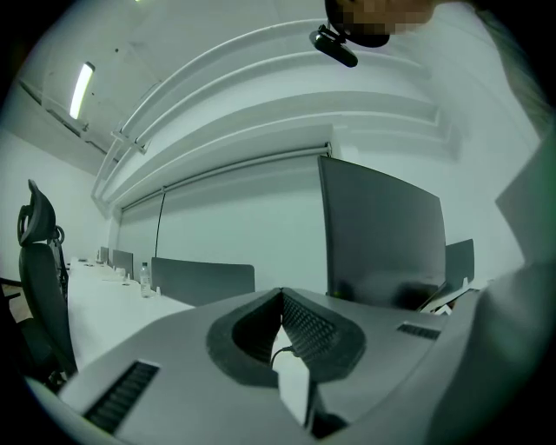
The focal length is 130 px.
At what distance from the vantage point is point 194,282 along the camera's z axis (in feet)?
1.96

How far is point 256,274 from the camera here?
80.2 cm

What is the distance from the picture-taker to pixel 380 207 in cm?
21.5

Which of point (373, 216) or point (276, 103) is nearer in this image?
point (373, 216)

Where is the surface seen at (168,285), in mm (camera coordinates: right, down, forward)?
(-702, 395, 641)

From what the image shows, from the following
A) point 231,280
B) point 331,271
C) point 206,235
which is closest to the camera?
point 331,271

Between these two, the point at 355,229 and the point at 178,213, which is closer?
the point at 355,229

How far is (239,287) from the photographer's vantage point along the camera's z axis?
534mm

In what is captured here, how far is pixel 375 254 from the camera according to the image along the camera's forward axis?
19.5 cm

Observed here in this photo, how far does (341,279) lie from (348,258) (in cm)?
3.3

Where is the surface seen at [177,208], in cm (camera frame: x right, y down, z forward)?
(-102.7, -15.6, 113.7)

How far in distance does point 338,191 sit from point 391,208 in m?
0.14

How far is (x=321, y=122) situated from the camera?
0.68 metres

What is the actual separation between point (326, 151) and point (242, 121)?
0.66 metres

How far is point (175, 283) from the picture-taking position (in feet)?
2.06

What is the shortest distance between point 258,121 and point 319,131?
1.487 ft

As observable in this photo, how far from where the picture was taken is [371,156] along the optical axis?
0.59 metres
